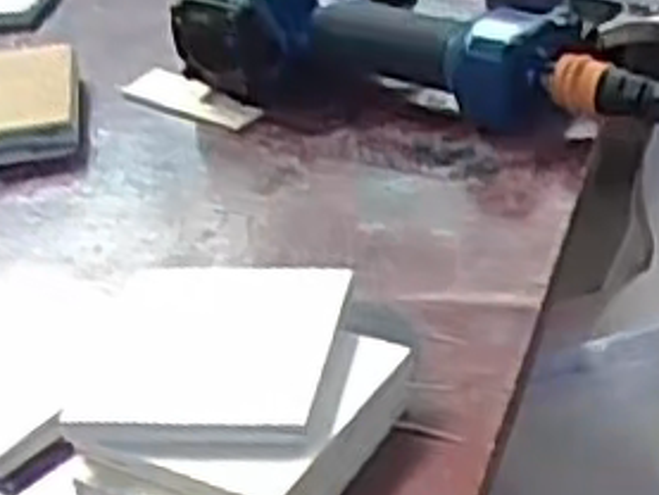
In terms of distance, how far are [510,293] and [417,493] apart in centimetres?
11.1

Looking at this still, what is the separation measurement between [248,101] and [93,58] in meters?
0.11

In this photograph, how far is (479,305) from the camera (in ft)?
1.78

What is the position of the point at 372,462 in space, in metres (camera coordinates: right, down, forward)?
(0.015, 0.075, 0.478)

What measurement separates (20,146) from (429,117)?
0.20 m

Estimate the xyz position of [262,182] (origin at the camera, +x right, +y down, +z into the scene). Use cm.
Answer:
(-3.0, -3.0, 64.0)

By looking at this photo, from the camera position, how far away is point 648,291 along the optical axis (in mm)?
821

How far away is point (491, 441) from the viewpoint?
0.48m

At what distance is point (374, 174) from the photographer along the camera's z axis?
629 mm

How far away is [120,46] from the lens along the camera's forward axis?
29.91 inches

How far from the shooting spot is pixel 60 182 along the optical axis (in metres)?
0.67

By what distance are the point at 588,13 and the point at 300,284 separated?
240 millimetres

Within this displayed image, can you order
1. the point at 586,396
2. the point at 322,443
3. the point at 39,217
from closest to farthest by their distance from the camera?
the point at 322,443 → the point at 586,396 → the point at 39,217

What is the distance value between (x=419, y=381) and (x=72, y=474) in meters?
0.13

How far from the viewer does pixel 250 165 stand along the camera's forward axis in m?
0.66

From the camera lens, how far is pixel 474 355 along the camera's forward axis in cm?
52.0

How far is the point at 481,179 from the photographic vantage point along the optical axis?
24.31 inches

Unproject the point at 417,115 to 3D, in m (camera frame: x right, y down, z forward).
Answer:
(0.043, -0.064, 0.671)

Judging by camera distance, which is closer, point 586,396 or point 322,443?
point 322,443

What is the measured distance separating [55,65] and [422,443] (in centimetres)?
33.4

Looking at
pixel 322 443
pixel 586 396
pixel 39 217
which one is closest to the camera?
pixel 322 443

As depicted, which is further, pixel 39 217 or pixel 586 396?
pixel 39 217
